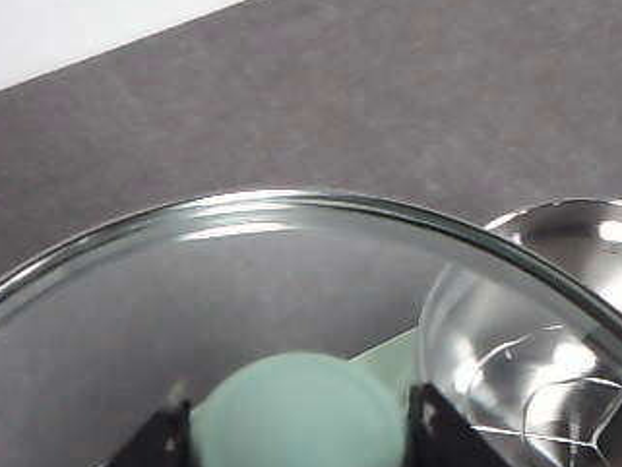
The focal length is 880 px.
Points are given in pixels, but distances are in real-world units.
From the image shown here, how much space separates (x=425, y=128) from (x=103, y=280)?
0.420m

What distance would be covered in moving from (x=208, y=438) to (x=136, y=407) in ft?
0.245

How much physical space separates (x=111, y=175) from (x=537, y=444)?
1.004 feet

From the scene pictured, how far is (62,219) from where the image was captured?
52.0 cm

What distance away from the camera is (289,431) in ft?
0.359

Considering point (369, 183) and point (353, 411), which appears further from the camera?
point (369, 183)

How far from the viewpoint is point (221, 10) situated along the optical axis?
0.639 meters

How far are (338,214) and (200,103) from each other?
40.5 cm

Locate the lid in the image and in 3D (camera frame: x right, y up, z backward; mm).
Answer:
(57, 405), at (-49, -33, -170)

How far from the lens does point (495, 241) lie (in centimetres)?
18.6

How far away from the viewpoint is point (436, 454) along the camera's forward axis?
0.332 feet

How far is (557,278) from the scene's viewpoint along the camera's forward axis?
0.181 m

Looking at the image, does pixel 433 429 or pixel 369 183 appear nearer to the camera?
pixel 433 429

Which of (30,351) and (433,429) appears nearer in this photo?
(433,429)

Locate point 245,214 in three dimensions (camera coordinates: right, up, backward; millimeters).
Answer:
(-14, 4, -191)

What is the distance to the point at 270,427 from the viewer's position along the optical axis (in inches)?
4.33

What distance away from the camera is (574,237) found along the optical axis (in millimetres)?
358

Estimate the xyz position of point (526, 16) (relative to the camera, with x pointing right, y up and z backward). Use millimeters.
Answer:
(158, 159, -644)
